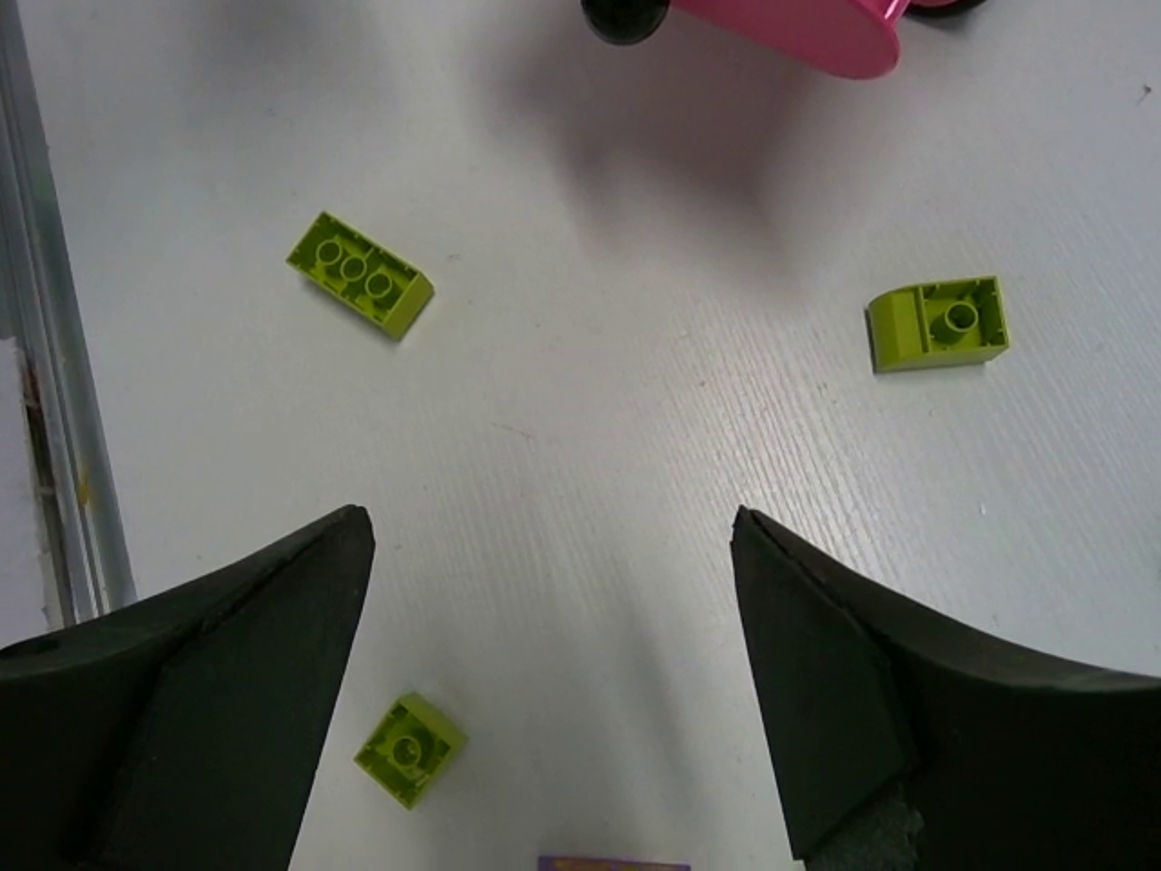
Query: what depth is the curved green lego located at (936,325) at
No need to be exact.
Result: 30 centimeters
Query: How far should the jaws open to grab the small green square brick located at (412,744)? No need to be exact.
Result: 3 centimeters
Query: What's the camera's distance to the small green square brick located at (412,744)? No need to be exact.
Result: 30 centimeters
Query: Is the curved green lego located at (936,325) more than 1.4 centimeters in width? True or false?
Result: true
